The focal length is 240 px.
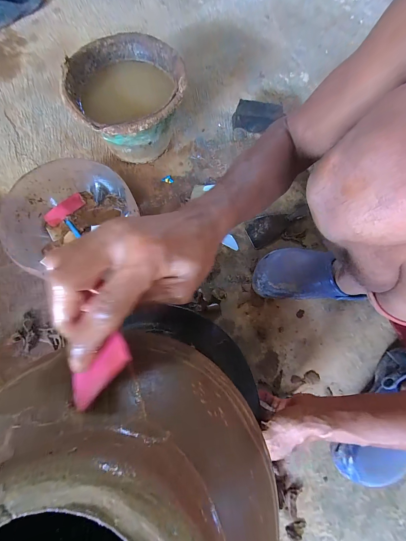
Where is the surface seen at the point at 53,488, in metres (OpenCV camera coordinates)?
(-0.063, 0.092, 0.105)

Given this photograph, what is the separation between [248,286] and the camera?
545 mm

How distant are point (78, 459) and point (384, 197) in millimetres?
204

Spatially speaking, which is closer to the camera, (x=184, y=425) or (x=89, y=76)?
(x=184, y=425)

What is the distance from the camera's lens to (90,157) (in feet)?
2.00

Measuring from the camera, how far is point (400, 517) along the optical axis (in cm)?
45.4

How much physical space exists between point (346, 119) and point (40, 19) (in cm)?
108.1

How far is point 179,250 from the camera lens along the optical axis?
0.17m

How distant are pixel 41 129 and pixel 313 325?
0.85 metres

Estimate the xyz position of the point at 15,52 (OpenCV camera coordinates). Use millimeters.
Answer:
(-585, -680, 707)

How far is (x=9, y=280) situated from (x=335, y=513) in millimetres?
776

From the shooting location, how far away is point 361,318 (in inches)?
21.28

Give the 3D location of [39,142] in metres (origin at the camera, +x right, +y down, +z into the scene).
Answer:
(-0.441, -0.344, 0.623)

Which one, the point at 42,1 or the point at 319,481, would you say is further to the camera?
the point at 42,1

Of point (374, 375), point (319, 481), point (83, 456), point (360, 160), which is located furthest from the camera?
point (374, 375)

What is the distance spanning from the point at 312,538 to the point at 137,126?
790 mm

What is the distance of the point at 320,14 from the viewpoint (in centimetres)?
74.8

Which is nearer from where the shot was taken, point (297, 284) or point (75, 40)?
point (297, 284)

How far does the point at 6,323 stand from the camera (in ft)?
1.66

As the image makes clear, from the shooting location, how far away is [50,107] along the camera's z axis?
64.2cm

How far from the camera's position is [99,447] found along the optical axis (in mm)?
121

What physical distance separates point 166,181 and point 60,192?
0.24m

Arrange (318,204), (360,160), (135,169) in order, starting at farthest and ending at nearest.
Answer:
(135,169)
(318,204)
(360,160)
